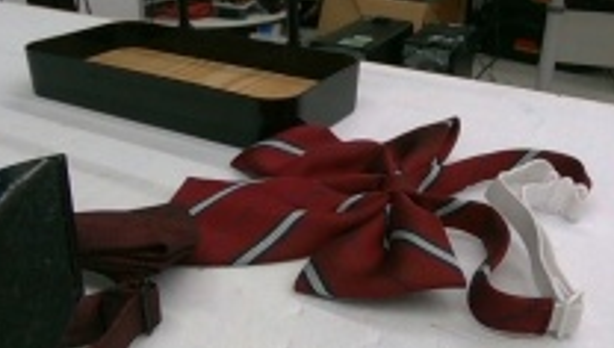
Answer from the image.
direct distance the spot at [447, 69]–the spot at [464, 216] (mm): 1578
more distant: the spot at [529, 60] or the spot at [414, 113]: spot at [529, 60]
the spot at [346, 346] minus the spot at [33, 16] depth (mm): -418
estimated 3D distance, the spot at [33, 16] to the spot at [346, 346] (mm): 542
